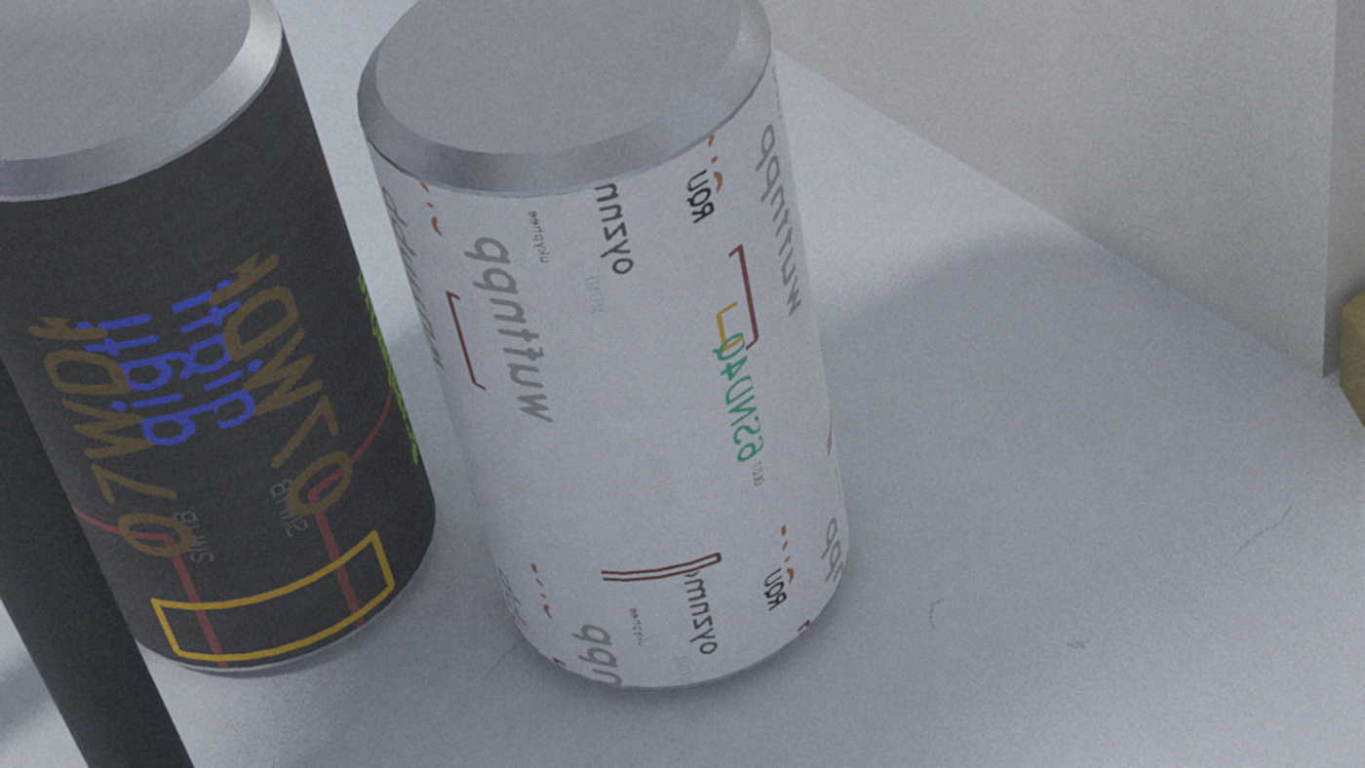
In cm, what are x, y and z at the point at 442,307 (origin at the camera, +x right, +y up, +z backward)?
(-3.8, 1.2, -37.3)

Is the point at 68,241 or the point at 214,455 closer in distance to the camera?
the point at 68,241

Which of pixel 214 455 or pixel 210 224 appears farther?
pixel 214 455

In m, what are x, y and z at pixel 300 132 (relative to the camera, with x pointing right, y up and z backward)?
(-0.064, 0.042, -0.392)

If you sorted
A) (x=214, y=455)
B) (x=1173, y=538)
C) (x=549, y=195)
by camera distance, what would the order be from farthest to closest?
1. (x=1173, y=538)
2. (x=214, y=455)
3. (x=549, y=195)

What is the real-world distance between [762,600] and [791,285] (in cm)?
6.1

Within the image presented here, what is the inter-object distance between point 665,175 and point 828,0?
0.660 feet

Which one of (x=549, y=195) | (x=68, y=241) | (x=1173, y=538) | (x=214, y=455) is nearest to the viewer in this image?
(x=549, y=195)

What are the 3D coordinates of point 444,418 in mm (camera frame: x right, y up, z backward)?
(-50, -7, -489)

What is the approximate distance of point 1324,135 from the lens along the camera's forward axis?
0.420m

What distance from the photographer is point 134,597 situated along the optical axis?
0.434m

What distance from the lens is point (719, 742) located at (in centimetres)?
41.5

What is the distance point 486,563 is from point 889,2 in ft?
0.516

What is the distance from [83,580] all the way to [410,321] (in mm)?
164

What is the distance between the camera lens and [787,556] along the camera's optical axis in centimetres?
41.1

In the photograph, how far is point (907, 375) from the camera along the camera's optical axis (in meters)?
0.477

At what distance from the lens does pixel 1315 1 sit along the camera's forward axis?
40.3 centimetres

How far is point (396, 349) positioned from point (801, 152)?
0.343ft

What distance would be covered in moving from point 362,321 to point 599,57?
8.4 cm

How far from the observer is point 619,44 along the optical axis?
36.2cm

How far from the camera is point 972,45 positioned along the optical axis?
0.498 metres

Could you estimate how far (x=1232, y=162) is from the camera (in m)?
0.445
